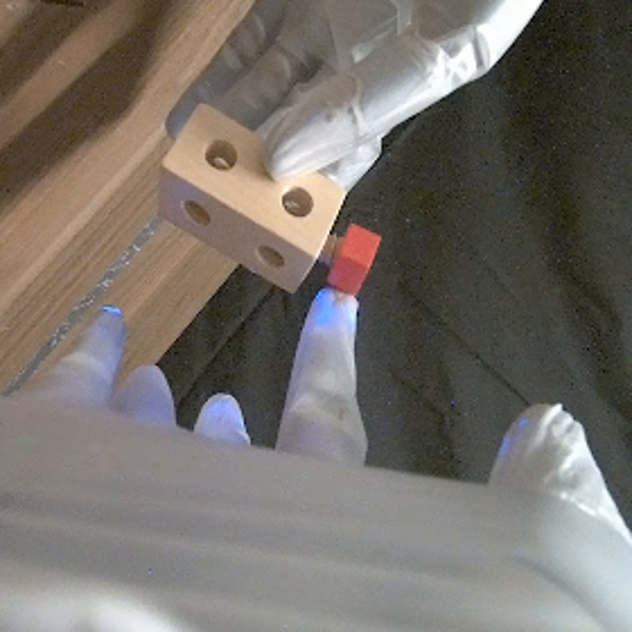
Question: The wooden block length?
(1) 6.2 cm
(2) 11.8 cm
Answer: 1

